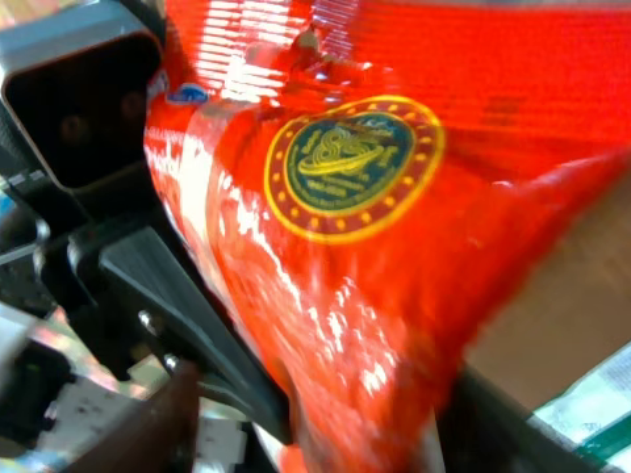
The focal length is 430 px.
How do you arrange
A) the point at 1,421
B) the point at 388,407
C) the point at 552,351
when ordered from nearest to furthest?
the point at 388,407, the point at 1,421, the point at 552,351

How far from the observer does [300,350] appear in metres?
0.08

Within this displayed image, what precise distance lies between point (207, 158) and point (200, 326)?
4.9 cm

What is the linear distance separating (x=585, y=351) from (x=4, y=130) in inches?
19.14

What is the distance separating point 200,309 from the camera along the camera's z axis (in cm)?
12.1

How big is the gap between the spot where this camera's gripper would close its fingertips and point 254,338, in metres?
0.02

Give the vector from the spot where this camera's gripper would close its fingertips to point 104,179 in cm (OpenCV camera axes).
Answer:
(-6.8, -5.4, 4.6)

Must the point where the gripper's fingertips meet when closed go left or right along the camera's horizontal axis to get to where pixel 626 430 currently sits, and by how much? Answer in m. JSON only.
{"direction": "right", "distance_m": 0.249}

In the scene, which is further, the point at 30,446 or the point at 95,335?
the point at 30,446

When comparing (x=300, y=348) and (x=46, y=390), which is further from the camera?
(x=46, y=390)

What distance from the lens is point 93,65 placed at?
113mm

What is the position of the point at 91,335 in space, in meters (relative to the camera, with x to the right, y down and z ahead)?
(-0.085, 0.038, 0.159)

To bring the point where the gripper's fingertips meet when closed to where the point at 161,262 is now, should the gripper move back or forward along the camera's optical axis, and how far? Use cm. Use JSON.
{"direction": "forward", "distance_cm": 3.8}

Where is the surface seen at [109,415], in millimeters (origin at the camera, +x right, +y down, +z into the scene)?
(-199, 173, 404)

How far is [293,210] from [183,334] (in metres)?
0.06

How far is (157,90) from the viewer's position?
0.394 ft

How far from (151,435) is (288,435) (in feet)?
0.16

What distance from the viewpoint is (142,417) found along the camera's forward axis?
0.221 feet

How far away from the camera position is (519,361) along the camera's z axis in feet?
1.51

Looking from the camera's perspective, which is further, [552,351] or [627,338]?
[552,351]

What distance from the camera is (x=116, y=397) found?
1.350 feet

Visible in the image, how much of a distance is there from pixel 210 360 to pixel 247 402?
15mm

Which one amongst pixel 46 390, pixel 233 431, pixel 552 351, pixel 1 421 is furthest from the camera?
pixel 233 431

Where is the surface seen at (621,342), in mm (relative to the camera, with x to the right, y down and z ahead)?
(279, 97, 393)

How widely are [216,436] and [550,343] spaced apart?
37.1 cm

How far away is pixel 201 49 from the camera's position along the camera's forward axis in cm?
10.9

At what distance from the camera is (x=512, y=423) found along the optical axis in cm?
6.3
